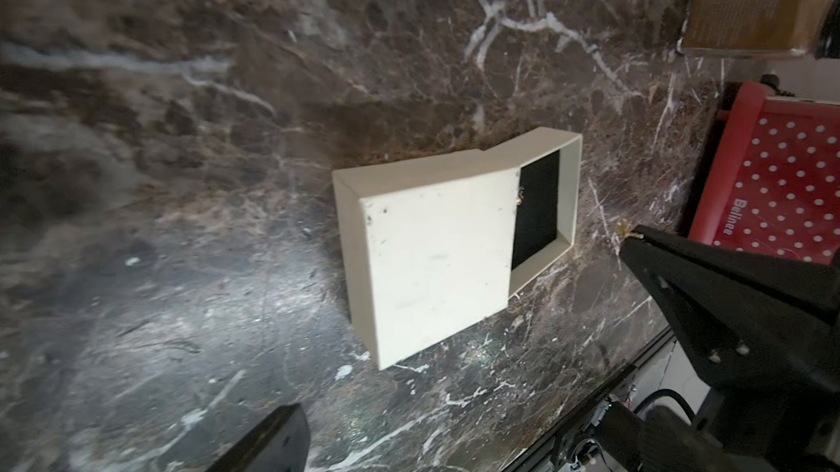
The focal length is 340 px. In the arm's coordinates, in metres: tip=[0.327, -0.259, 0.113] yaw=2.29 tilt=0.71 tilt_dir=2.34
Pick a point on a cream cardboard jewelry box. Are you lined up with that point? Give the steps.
Cream cardboard jewelry box: pixel (454, 224)
Where the gripper would land if lowered vertically: (361, 301)
Gap right in the picture ≈ 0.042 m
Gap up in the picture ≈ 0.023 m
Picture right, in the arm's axes = (cos(yaw), sin(yaw)) = (cos(2.29), sin(2.29)) = (-0.659, 0.752)
Picture up, in the arm's axes = (-sin(yaw), cos(yaw)) = (-0.752, -0.659)
Move = gap right · picture right + gap up · picture up = 0.042 · (-0.659, 0.752) + 0.023 · (-0.752, -0.659) = (-0.045, 0.016) m
Goal = tip + move = (0.327, -0.259) + (-0.045, 0.016) = (0.282, -0.243) m
Length of the move = √((-0.045)² + 0.016²) = 0.048 m
Lined up (within 0.02 m)? 0.048 ≥ 0.02, so no
